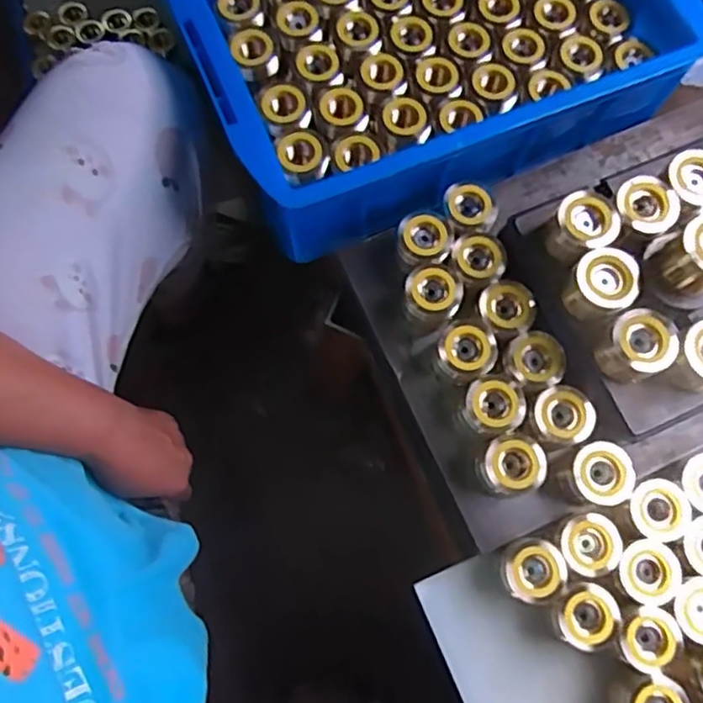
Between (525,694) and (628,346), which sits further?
(525,694)

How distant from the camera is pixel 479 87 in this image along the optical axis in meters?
0.484

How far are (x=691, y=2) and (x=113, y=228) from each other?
453mm

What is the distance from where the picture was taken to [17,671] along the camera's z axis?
0.309 meters

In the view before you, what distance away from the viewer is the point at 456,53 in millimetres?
492

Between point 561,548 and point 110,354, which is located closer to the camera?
point 561,548

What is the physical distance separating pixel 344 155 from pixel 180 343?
0.488 metres

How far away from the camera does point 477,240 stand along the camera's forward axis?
1.517 feet

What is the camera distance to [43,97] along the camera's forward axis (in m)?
0.436

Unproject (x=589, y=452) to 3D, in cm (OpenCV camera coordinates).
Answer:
(15.8, 6.7, 42.5)

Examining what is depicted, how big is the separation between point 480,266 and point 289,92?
0.190 meters

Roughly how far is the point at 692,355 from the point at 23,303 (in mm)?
453

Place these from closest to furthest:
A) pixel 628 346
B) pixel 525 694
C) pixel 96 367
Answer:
pixel 628 346
pixel 525 694
pixel 96 367

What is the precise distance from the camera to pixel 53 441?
46.0cm

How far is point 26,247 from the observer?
44.1cm

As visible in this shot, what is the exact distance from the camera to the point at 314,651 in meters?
0.794

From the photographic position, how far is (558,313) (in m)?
0.438

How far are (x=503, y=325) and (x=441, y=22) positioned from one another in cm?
24.6

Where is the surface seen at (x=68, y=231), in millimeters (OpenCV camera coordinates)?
(-198, -84, 448)

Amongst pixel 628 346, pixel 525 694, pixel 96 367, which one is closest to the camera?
pixel 628 346

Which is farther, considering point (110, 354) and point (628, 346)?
point (110, 354)

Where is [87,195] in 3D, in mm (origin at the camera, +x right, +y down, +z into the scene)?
(-184, -109, 445)

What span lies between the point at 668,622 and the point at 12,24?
125.9 cm
